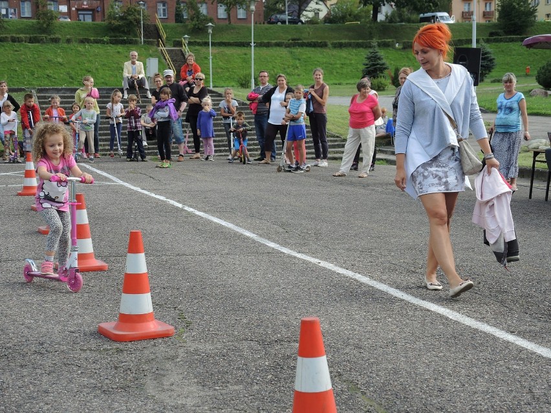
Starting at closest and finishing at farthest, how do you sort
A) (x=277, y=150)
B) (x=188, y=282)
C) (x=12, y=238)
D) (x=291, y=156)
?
(x=188, y=282) < (x=12, y=238) < (x=291, y=156) < (x=277, y=150)

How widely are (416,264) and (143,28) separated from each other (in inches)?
2911

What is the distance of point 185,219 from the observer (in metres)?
10.5

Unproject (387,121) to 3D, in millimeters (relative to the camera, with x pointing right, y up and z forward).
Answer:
(3287, 2482, 23547)

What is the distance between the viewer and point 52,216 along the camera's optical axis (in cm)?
694

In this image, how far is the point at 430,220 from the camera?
6.27 meters

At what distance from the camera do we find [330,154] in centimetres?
2289

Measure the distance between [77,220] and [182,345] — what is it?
2954 millimetres

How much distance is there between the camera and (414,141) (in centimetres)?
627

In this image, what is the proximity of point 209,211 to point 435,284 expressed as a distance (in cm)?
521

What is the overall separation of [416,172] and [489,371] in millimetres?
2103

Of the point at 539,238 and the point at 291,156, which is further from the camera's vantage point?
the point at 291,156

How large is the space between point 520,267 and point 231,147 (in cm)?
1341

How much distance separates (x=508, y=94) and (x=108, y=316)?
10.2 m

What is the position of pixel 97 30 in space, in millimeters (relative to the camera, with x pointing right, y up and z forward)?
(-17344, 17186, 78250)

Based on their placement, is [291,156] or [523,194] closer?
[523,194]

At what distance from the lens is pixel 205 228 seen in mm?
9719

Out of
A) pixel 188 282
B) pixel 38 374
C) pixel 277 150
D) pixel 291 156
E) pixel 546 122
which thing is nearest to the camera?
pixel 38 374

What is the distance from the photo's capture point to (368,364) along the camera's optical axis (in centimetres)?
462

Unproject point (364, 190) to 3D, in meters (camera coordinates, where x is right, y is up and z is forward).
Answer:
(1.55, 0.27, 13.98)

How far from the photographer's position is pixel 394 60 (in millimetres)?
74375

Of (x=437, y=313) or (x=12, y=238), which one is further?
(x=12, y=238)

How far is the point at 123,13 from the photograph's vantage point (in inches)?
3019
